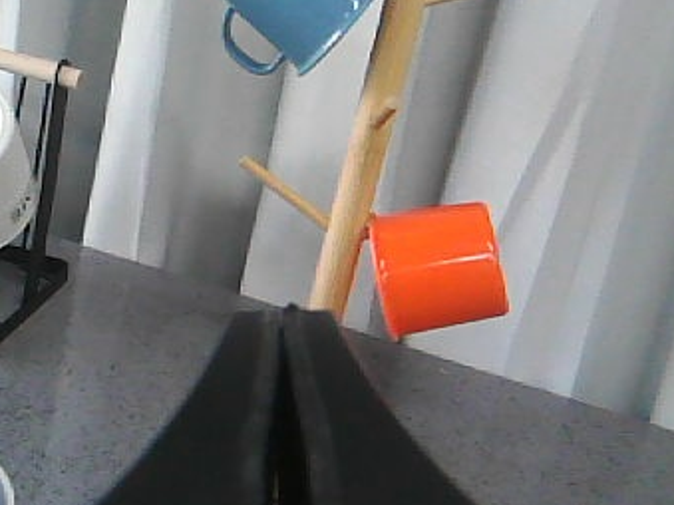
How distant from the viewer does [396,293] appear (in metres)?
0.56

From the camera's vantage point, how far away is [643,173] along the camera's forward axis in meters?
0.68

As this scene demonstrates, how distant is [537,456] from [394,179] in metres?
0.21

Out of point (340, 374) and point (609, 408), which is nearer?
point (340, 374)

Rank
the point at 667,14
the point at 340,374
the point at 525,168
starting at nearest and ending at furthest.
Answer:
1. the point at 340,374
2. the point at 667,14
3. the point at 525,168

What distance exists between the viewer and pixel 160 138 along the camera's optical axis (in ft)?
2.41

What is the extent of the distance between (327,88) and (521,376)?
25.7cm

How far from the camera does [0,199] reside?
1.884ft

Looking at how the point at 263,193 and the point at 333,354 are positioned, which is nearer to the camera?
the point at 333,354

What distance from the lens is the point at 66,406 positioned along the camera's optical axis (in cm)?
58.8

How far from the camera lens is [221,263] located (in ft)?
2.60

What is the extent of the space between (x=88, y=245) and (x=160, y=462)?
73.7 cm

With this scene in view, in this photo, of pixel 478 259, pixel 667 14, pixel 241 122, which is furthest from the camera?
pixel 241 122

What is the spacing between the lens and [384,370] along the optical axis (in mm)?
717

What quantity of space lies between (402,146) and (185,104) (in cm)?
16.8

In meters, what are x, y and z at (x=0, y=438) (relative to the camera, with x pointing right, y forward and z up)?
(-0.186, 0.549, -0.102)

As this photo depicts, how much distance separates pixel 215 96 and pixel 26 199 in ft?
0.62

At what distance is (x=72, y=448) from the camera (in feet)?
1.82

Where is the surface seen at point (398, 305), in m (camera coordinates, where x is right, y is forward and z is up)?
(0.034, 0.559, -0.029)

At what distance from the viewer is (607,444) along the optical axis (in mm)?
697

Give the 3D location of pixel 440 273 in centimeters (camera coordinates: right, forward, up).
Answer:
(5.7, 55.4, -1.1)

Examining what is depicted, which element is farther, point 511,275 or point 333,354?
point 511,275

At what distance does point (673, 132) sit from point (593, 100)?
2.42 inches
